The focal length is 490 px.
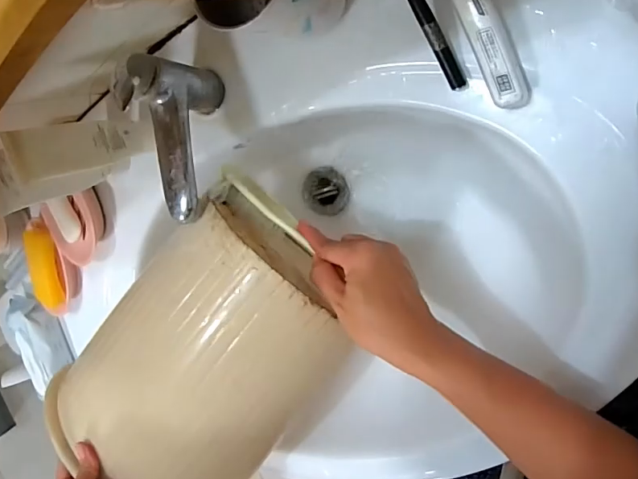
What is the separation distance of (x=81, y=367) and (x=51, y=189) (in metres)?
0.188

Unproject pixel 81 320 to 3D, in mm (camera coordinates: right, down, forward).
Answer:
(-370, 116, 697)

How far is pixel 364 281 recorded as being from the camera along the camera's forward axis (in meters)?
0.362

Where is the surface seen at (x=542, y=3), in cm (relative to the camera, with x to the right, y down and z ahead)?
(16.6, -18.6, 31.9)

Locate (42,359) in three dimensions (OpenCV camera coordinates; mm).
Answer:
(-453, 179, 693)

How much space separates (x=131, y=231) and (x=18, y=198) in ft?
0.658

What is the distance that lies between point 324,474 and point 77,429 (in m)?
0.306

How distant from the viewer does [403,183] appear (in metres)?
0.537

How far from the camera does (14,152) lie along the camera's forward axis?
37.1 centimetres

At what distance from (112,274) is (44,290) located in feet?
0.387

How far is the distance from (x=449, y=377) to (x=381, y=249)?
10.9 cm

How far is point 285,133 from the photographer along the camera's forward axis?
0.598 m

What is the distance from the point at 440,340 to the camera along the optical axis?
355mm

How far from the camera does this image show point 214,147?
0.478m

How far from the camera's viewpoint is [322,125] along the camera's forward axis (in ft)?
1.876

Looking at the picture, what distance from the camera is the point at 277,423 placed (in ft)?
1.473

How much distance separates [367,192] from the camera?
0.570 m
